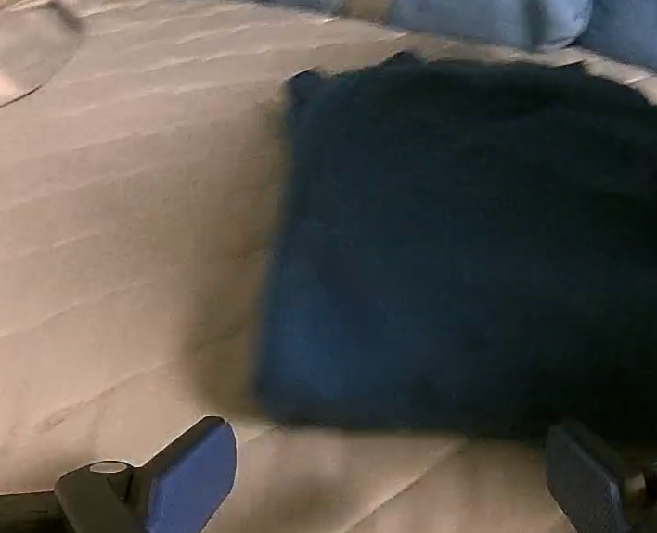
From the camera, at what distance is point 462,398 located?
21.2 centimetres

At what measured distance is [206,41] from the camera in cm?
50.4

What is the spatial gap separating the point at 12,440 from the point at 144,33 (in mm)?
379

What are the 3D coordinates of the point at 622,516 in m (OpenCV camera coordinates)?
(0.044, 0.038, 0.093)

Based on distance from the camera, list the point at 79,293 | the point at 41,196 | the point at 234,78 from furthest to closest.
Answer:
the point at 234,78
the point at 41,196
the point at 79,293

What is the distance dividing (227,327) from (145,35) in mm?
328

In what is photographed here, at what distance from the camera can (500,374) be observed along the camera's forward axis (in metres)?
0.212

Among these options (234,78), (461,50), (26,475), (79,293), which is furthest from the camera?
(461,50)

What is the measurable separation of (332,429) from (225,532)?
0.051 meters

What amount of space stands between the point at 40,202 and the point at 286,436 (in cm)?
17.6

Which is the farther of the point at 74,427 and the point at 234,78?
the point at 234,78

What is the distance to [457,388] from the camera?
212mm

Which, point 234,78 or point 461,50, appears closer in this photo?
point 234,78

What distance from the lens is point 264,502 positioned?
20.1 centimetres

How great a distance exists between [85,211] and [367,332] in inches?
6.53

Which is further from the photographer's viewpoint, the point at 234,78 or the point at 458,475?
the point at 234,78

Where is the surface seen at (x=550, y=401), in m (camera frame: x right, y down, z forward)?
(0.071, 0.044, 0.212)

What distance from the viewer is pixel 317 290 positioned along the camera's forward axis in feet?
0.726

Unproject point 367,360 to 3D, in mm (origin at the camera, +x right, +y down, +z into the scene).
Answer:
(12, 28, 210)

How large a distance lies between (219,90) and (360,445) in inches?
11.49

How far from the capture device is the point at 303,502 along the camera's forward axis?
7.97 inches

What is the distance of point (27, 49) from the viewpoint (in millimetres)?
443

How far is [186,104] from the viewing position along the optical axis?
16.41 inches
